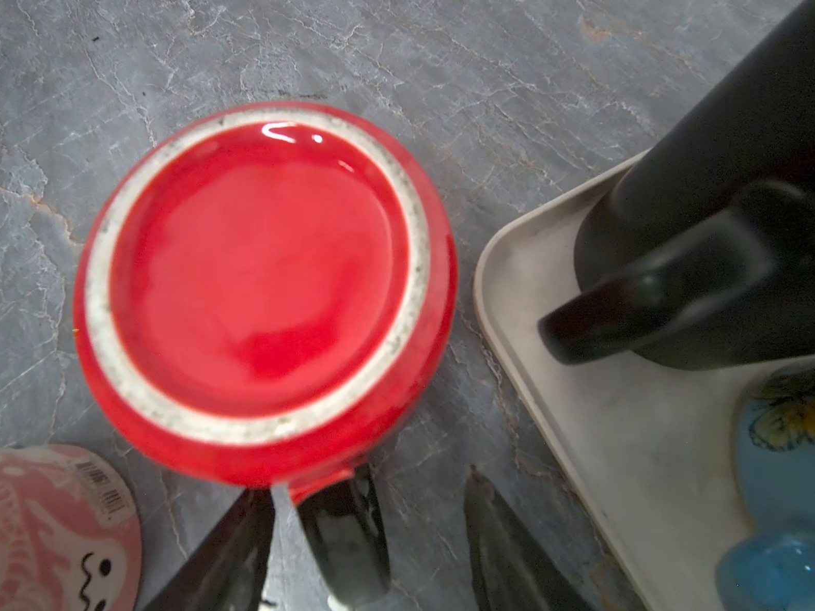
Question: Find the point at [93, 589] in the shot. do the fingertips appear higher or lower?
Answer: Higher

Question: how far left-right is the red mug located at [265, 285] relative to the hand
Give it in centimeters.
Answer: Left by 2.0 centimeters

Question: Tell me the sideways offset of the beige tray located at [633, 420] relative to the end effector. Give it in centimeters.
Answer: Right by 10.2 centimeters

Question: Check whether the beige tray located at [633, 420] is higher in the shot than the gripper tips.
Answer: Yes

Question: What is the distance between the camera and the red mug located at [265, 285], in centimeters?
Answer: Roughly 7.1 centimeters

